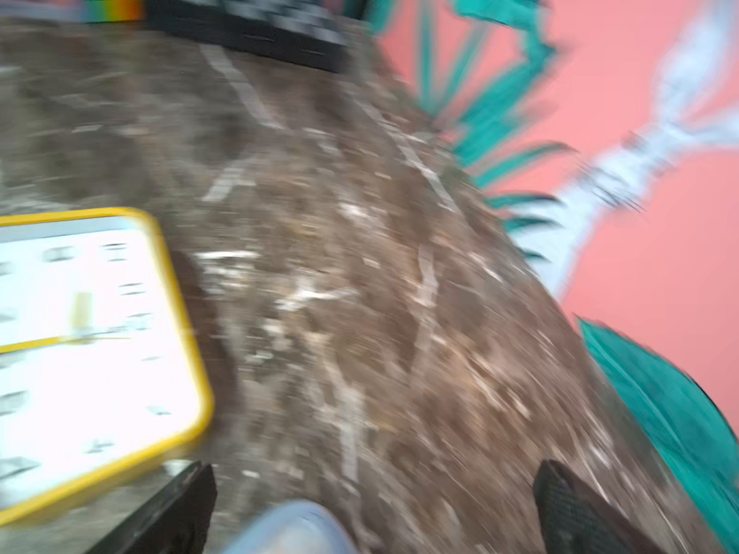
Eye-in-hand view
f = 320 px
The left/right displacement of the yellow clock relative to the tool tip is 184 millimeters left.
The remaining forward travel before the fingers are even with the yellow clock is 82 millimeters.
